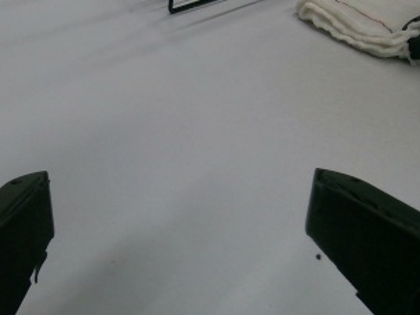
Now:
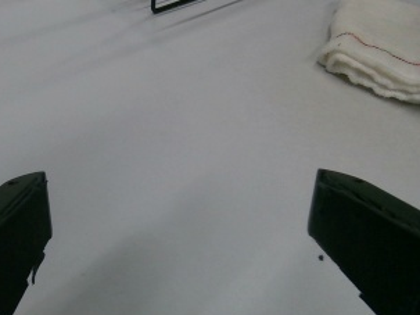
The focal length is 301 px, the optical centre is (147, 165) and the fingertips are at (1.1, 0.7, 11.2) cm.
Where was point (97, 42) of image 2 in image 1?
[116, 40]
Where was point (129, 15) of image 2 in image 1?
[146, 15]
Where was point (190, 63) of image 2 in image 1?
[208, 61]
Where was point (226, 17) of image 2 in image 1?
[242, 18]
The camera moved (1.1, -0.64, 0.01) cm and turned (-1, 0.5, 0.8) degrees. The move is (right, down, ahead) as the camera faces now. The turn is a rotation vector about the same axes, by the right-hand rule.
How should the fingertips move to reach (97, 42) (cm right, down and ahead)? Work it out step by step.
Match in image 1: (116, 40)
Lens distortion: small
With the camera's turn undone = (116, 40) rotated by (1, -0.5, -0.8) degrees = (111, 34)
Shift in x = 111 − 97 = 14 px
Pixels from centre = 111 − 147 = -36 px
Depth = (focal length × move right − pixels from centre × move ahead) ÷ shift = (301 × 1.1 − (-36) × 0.01) ÷ 14 = (331.1 − (-0.36)) ÷ 14 = 331.46 ÷ 14 = 23.7 cm
Right of the camera = (x − centre x) × depth ÷ focal length = (97 − 147) × 23.7 ÷ 301 = -3.9 cm
Down from the camera = (y − centre y) × depth ÷ focal length = (42 − 165) × 23.7 ÷ 301 = -9.7 cm
Offset = (right, down, depth) − fingertips = (-3.9, -9.7, 23.7) − (1.1, 0.7, 11.2) = (-5.0, -10.4, 12.5) cm
Between the fingers? no
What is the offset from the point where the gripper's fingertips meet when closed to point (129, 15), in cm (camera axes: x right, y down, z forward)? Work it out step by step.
Match in image 1: (146, 15)
Lens distortion: small
With the camera's turn undone = (146, 15) rotated by (1, -0.5, -0.8) degrees = (141, 8)
Shift in x = 141 − 129 = 12 px
Pixels from centre = 141 − 147 = -6 px
Depth = (focal length × move right − pixels from centre × move ahead) ÷ shift = (301 × 1.1 − (-6) × 0.01) ÷ 12 = (331.1 − (-0.06)) ÷ 12 = 331.16 ÷ 12 = 27.6 cm
Right of the camera = (x − centre x) × depth ÷ focal length = (129 − 147) × 27.6 ÷ 301 = -1.7 cm
Down from the camera = (y − centre y) × depth ÷ focal length = (15 − 165) × 27.6 ÷ 301 = -13.8 cm
Offset = (right, down, depth) − fingertips = (-1.7, -13.8, 27.6) − (1.1, 0.7, 11.2) = (-2.8, -14.5, 16.4) cm
Between the fingers? no
